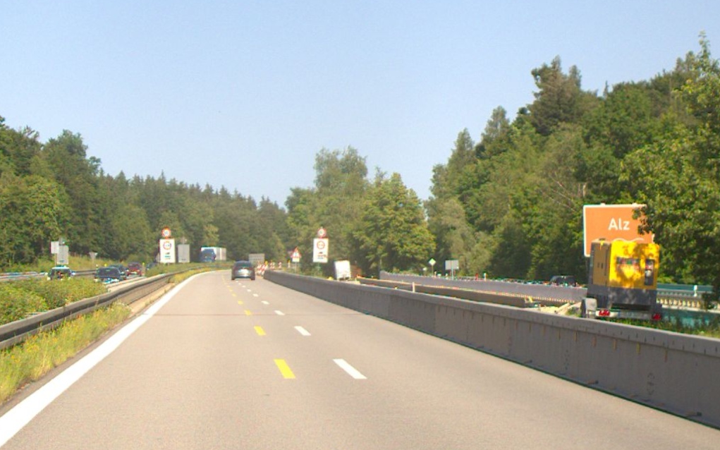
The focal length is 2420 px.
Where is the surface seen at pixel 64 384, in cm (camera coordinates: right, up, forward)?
(-344, -185, 2804)

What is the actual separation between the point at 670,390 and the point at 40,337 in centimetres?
947

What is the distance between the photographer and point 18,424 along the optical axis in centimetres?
2144

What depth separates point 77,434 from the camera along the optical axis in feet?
66.6

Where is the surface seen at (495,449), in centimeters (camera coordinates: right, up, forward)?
(107, -176, 1910)

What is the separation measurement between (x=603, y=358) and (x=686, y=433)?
910 cm

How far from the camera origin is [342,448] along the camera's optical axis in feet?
62.6

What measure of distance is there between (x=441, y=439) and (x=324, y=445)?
3.56ft

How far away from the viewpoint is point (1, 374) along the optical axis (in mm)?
24379

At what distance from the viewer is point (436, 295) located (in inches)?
2090

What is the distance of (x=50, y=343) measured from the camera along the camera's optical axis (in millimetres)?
29500

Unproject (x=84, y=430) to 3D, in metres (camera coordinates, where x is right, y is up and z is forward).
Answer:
(-2.36, -1.75, 20.60)

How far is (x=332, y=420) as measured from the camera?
2237 centimetres

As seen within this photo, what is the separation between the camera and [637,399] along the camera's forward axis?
25.7m

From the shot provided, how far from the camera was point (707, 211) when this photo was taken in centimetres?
5382
